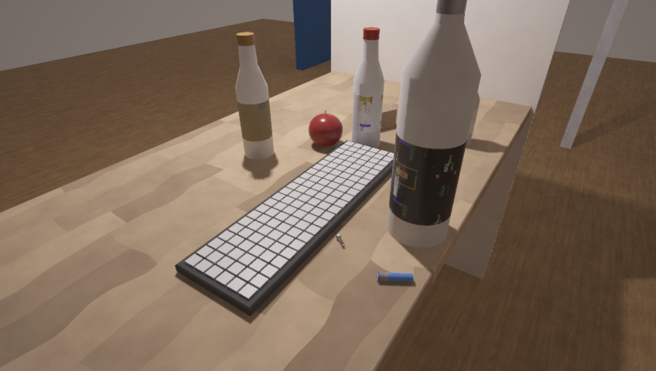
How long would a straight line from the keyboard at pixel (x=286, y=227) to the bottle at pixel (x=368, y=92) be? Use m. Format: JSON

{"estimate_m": 0.32}

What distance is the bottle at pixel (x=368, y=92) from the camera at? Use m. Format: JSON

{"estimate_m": 0.70}

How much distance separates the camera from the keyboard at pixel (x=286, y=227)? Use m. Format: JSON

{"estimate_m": 0.53}

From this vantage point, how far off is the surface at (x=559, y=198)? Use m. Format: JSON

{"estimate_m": 1.73}

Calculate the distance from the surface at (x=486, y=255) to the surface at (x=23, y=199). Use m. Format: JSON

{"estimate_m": 2.07}

